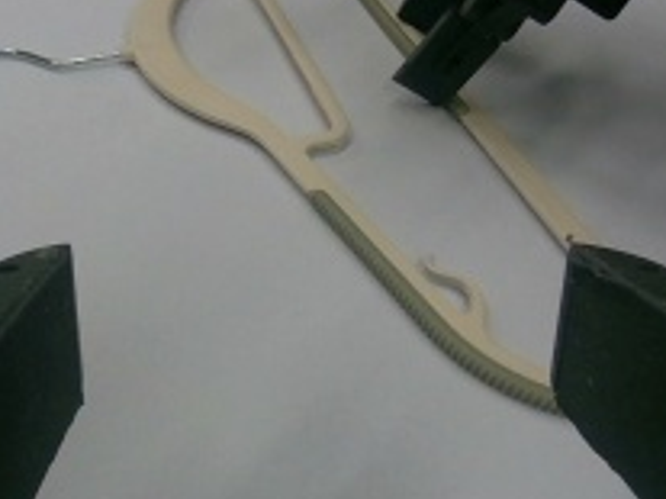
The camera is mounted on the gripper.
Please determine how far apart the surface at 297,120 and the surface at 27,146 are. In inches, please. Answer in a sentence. It's about 4.1in.
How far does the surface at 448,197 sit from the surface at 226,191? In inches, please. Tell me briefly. Estimated: 3.2in.
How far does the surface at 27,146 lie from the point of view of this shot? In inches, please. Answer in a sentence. Its depth is about 9.8in.
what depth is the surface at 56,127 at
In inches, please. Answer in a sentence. That's 10.1in.
